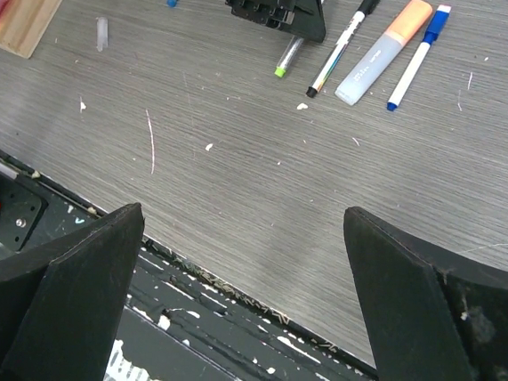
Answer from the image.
I want to add a text label beside the blue-ended pen at 439,20 on its side away from the gripper. Should it go to the left or right of the blue-ended pen at 439,20?
Answer:
right
If a vertical line is drawn on the image halfway between the blue-ended pen at 439,20 and the green-ended pen at 294,46, is the blue-ended pen at 439,20 to its left or right?
Answer:
right
When the gripper slides sideways to push the green-ended pen at 294,46, which side of the gripper trails, left or right, from the camera's view?
Answer:
left
